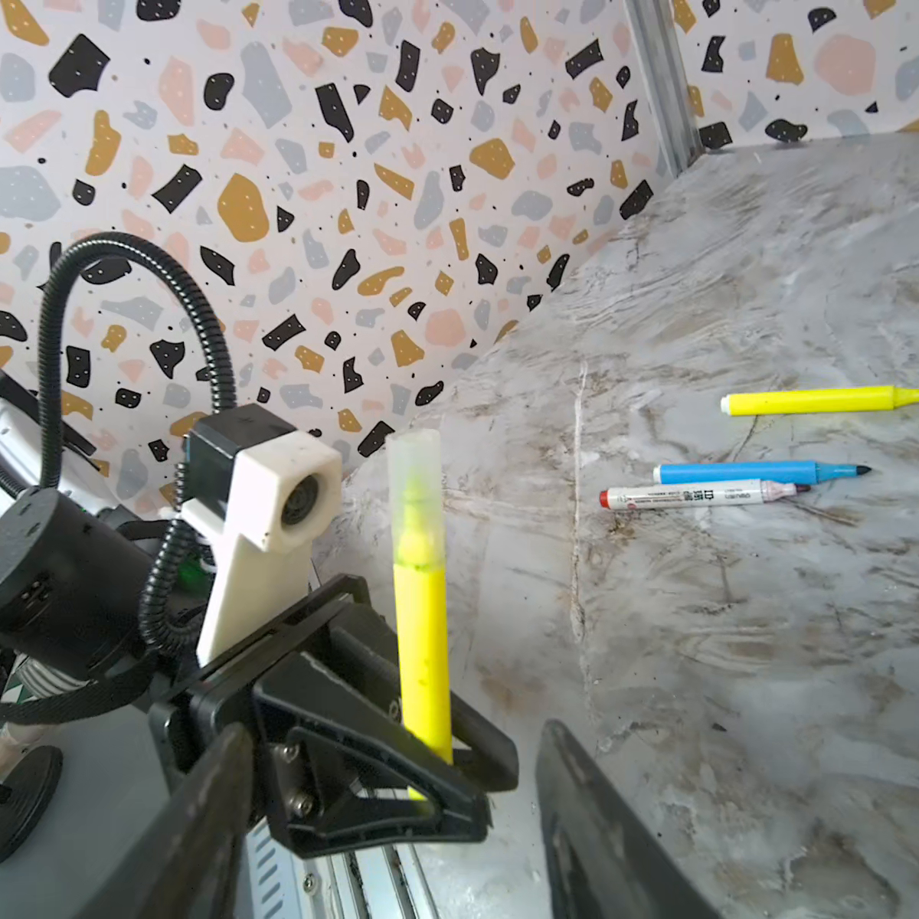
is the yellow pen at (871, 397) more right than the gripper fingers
yes
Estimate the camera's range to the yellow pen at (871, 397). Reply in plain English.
In this image, the depth of the yellow pen at (871, 397) is roughly 0.340 m.
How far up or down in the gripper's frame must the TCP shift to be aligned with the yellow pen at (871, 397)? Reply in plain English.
The up/down move of the end effector in its own frame that lines it up with the yellow pen at (871, 397) is 0.034 m down.
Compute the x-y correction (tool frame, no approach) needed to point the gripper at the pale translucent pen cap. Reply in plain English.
Lining the jaws up with the pale translucent pen cap requires a translation of 0.008 m to the right and 0.016 m up.
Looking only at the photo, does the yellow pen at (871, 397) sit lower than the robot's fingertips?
No.
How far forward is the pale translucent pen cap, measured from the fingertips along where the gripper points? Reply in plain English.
The forward offset of the pale translucent pen cap from the gripper's fingertips along the tool axis is 0.054 m.
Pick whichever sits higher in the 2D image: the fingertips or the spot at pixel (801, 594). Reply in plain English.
The spot at pixel (801, 594) is higher in the 2D image.
